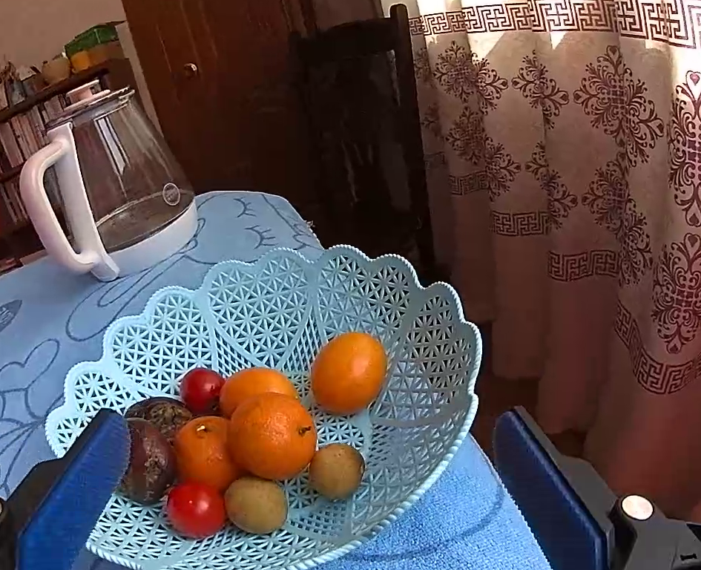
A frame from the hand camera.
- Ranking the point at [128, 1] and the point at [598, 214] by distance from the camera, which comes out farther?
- The point at [128, 1]
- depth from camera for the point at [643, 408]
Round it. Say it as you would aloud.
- Forty-nine centimetres
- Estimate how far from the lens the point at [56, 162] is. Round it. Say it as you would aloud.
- Thirty-six centimetres
